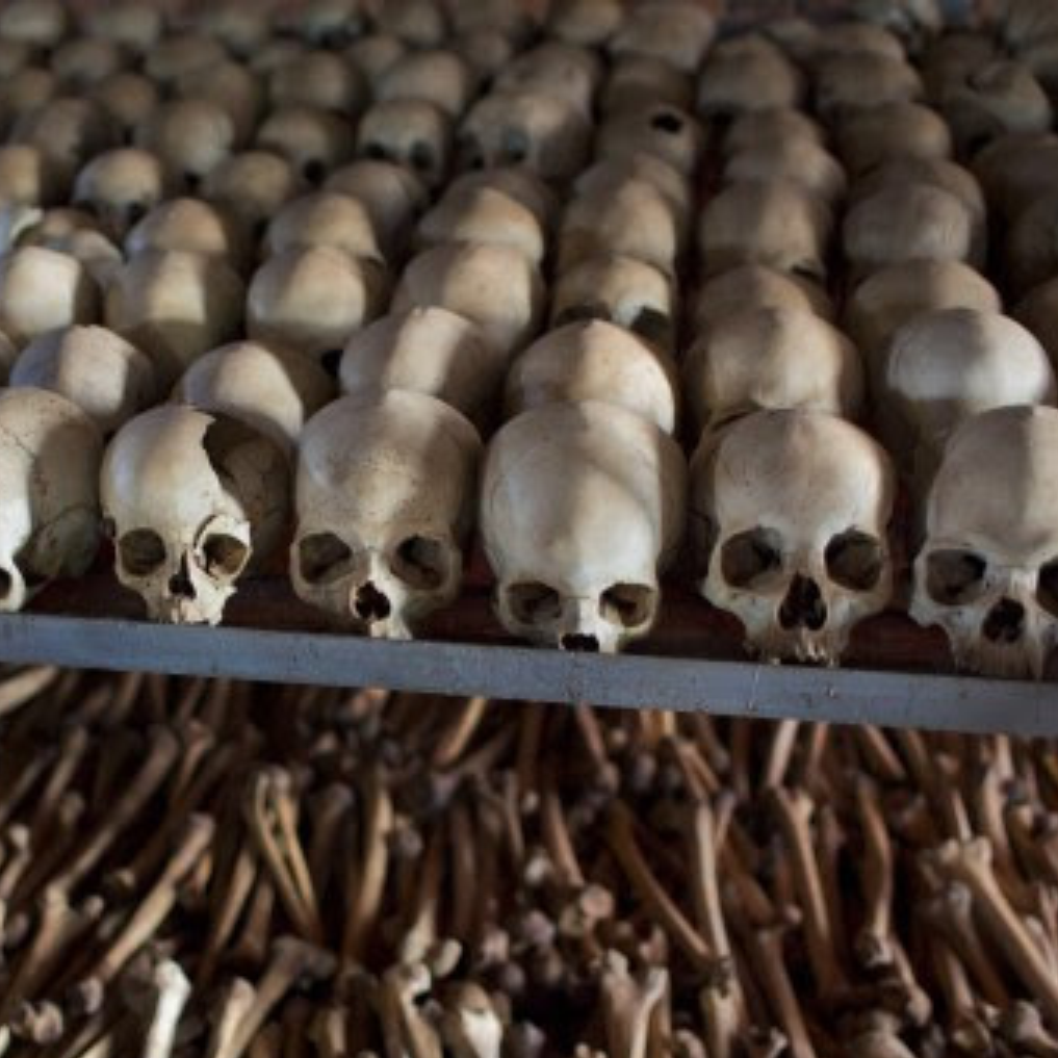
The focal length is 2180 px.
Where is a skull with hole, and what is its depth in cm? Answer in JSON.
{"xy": [1022, 538], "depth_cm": 135.8}
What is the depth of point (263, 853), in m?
1.828
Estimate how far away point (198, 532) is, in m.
1.488
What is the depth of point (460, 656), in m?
1.425
